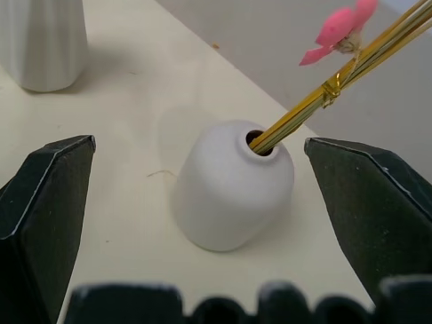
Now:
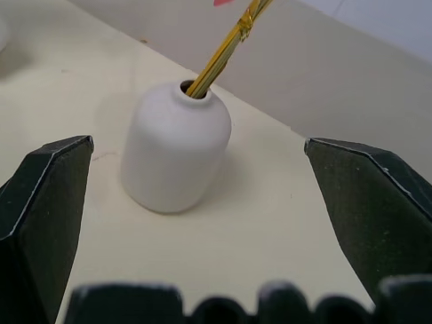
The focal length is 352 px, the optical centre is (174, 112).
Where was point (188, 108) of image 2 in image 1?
[248, 162]
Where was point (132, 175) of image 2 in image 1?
[182, 208]
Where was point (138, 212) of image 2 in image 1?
[181, 241]
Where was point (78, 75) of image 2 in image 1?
[144, 79]
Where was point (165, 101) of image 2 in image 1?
[227, 148]
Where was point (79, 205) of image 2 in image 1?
on the gripper
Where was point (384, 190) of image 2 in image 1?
on the gripper
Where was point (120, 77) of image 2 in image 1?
[185, 86]
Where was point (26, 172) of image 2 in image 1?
on the gripper
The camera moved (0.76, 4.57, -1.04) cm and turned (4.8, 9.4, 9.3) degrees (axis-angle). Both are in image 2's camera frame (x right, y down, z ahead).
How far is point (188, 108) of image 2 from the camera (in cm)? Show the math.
Same point in image 1: (248, 162)
Lens distortion: small
Corrected for the turn = (248, 162) rotated by (-4.8, -9.4, -9.3) degrees = (199, 183)
Parallax in y = 183 - 108 = 75 px
Pixels from centre = 183 - 112 = 71 px
Depth = (focal length * move down - pixels from centre * move ahead) / parallax = (352 * 4.57 - 71 * (-1.04)) / 75 = (1608.64 - (-73.84)) / 75 = 1682.48 / 75 = 22.4 cm
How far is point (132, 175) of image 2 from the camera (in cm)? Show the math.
Same point in image 1: (182, 208)
Lens distortion: small
Corrected for the turn = (182, 208) rotated by (-4.8, -9.4, -9.3) degrees = (142, 243)
Parallax in y = 243 - 175 = 68 px
Pixels from centre = 243 - 112 = 131 px
Depth = (focal length * move down - pixels from centre * move ahead) / parallax = (352 * 4.57 - 131 * (-1.04)) / 68 = (1608.64 - (-136.24)) / 68 = 1744.88 / 68 = 25.7 cm
